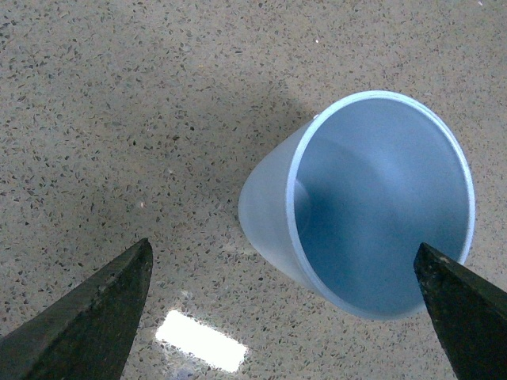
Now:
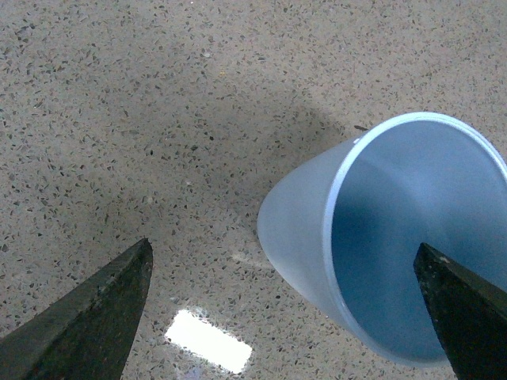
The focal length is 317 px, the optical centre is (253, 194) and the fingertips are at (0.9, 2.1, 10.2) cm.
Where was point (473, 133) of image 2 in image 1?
[424, 109]
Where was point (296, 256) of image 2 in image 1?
[272, 237]
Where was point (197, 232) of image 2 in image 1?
[181, 218]
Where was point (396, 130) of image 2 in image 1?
[351, 108]
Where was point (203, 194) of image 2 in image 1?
[186, 182]
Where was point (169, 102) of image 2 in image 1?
[150, 94]
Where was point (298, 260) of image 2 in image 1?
[274, 241]
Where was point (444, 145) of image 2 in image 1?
[399, 123]
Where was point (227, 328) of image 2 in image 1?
[212, 310]
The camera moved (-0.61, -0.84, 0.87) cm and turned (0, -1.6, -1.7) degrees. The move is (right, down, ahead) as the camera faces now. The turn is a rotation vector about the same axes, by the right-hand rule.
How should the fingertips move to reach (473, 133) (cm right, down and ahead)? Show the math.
Same point in image 1: (424, 109)
Lens distortion: small
Without the rotation = (424, 109) rotated by (0, 1.6, 1.7) degrees = (438, 113)
Shift in x = 438 - 473 = -35 px
Pixels from centre = 438 - 253 = 185 px
Depth = (focal length · move right - pixels from centre · move ahead) / shift = (317 · (-0.61) - 185 · 0.87) / (-35) = (-193.37 - 160.95) / (-35) = -354.32 / (-35) = 10.1 cm
Right of the camera = (x - centre x) · depth / focal length = (473 - 253) · 10.1 / 317 = 7.0 cm
Down from the camera = (y - centre y) · depth / focal length = (133 - 194) · 10.1 / 317 = -1.9 cm
From the fingertips = (right, down, depth) - fingertips = (7.0, -1.9, 10.1) - (0.9, 2.1, 10.2) = (6.1, -4.0, -0.1) cm
If I closed now, would that point be between the fingertips? no
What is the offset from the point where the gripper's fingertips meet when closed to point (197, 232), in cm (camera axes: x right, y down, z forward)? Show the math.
Same point in image 1: (181, 218)
Lens distortion: small
Without the rotation = (181, 218) rotated by (0, 1.6, 1.7) degrees = (190, 216)
Shift in y = 216 - 232 = -16 px
Pixels from centre = 216 - 194 = 22 px
Depth = (focal length · move down - pixels from centre · move ahead) / shift = (317 · (-0.84) - 22 · 0.87) / (-16) = (-266.28 - 19.14) / (-16) = -285.42 / (-16) = 17.8 cm
Right of the camera = (x - centre x) · depth / focal length = (197 - 253) · 17.8 / 317 = -3.1 cm
Down from the camera = (y - centre y) · depth / focal length = (232 - 194) · 17.8 / 317 = 2.1 cm
From the fingertips = (right, down, depth) - fingertips = (-3.1, 2.1, 17.8) - (0.9, 2.1, 10.2) = (-4.0, 0.0, 7.6) cm
If I closed now, would that point be between the fingertips? no
